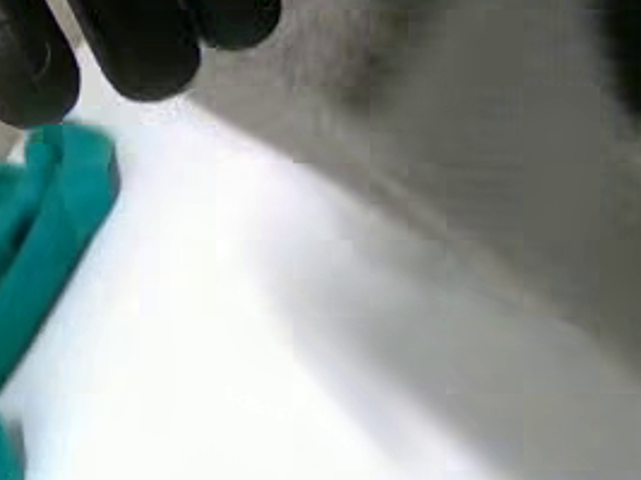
I need to know if the surface at (118,128) is closer than 0.2m to the camera.
A: No B: Yes
Answer:
A
Compute the depth of the surface at (3,462) in camera coordinates.
A: 0.313m B: 0.175m C: 0.054m D: 0.097m
Answer:
A
What distance separates the surface at (126,164) from the camera?
A: 0.140m B: 0.391m C: 0.234m D: 0.084m
Answer:
B
The surface at (44,234) or the surface at (8,176), which one's closer?
A: the surface at (44,234) B: the surface at (8,176)
Answer:
A
Please verify whether the lens is less than 0.15m from the surface at (402,255).
A: No B: Yes
Answer:
A
please estimate depth for the surface at (262,260)
A: 0.546m B: 0.267m
Answer:
B
